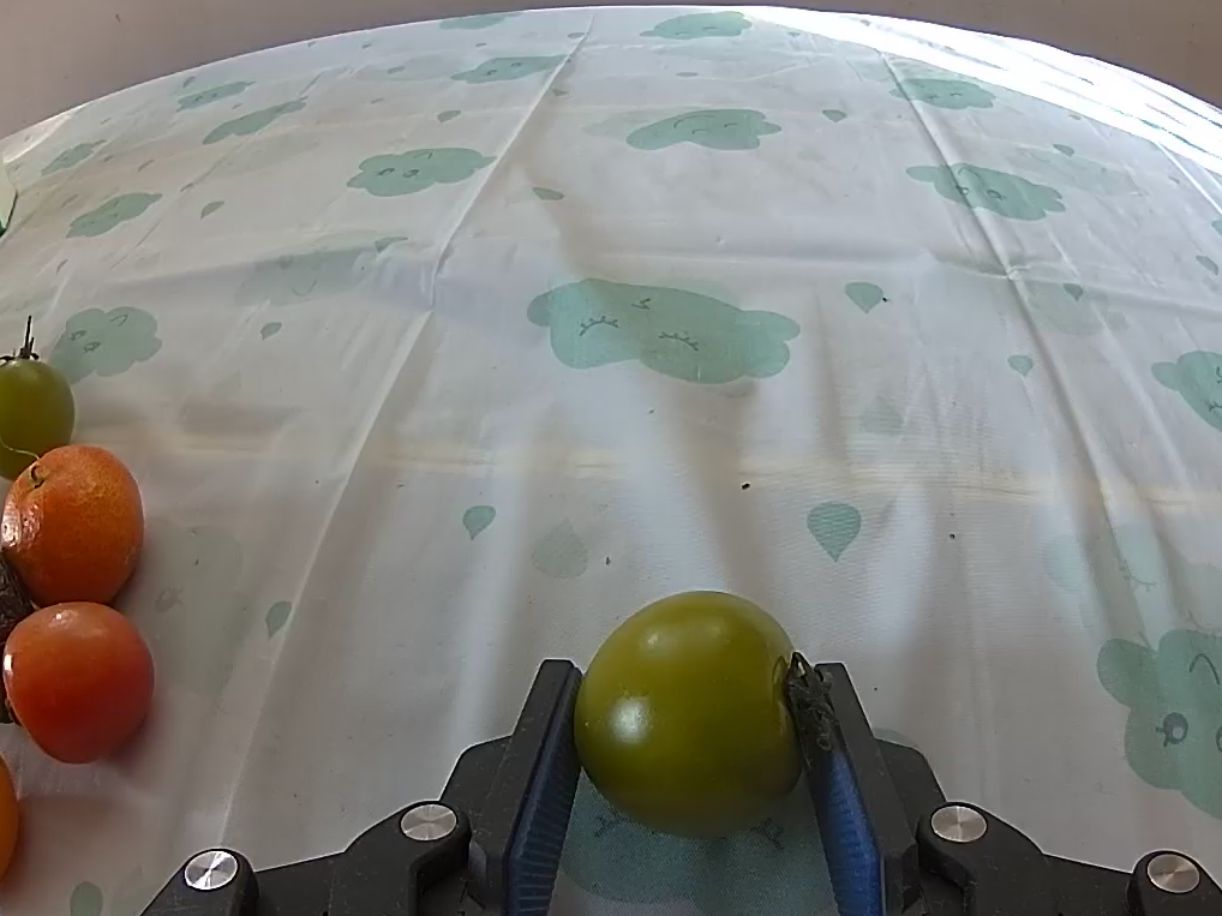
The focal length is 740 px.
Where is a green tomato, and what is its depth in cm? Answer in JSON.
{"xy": [688, 713], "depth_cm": 9.6}
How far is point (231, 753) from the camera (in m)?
0.117
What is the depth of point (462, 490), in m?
0.160
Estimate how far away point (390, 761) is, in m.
0.119
